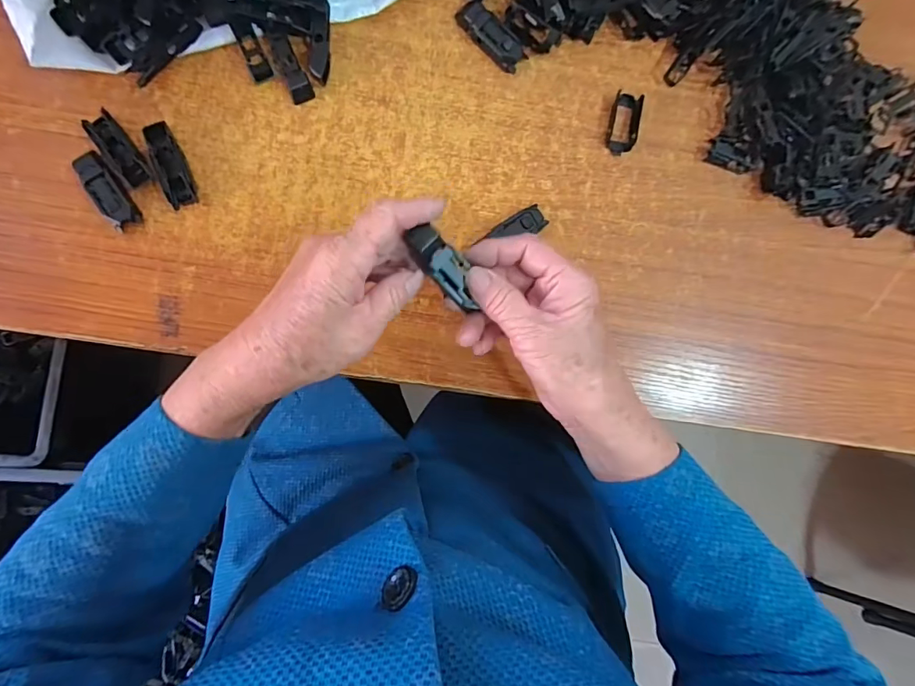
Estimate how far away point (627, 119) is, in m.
0.39
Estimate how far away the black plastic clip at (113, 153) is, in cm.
36.5
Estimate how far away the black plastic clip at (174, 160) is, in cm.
36.7
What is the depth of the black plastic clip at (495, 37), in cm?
38.6
